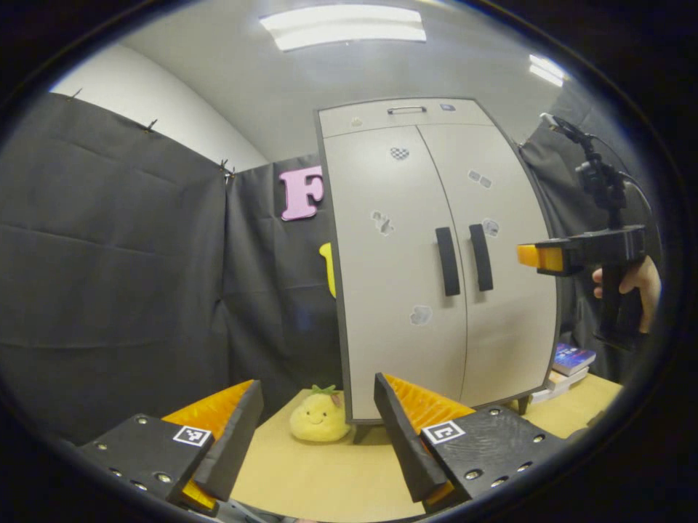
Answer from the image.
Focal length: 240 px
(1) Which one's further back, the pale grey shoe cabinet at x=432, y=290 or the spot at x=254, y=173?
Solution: As for the pale grey shoe cabinet at x=432, y=290 and the spot at x=254, y=173, the farther away is the spot at x=254, y=173.
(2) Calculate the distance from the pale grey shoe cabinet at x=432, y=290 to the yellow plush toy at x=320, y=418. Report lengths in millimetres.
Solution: A straight line from the pale grey shoe cabinet at x=432, y=290 to the yellow plush toy at x=320, y=418 would be 510 mm long.
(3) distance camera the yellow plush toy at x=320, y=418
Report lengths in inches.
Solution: The yellow plush toy at x=320, y=418 has a depth from the camera of 20.8 in.
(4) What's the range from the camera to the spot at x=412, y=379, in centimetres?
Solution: The spot at x=412, y=379 is at a depth of 45.9 cm.
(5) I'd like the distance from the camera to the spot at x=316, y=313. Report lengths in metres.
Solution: Looking through the camera, the spot at x=316, y=313 is about 1.097 m away.
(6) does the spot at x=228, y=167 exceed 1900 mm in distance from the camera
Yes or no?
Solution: No
